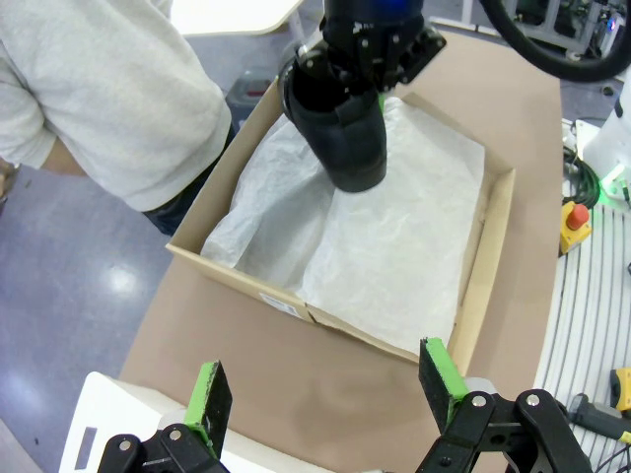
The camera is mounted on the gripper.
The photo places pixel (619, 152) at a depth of 0.53 m.
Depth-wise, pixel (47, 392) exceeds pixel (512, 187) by 1.04 m.
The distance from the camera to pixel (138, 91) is 0.55 m.
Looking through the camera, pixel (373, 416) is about 0.44 m away.
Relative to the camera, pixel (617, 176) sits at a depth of 0.56 m.
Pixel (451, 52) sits 0.69 m from the camera.
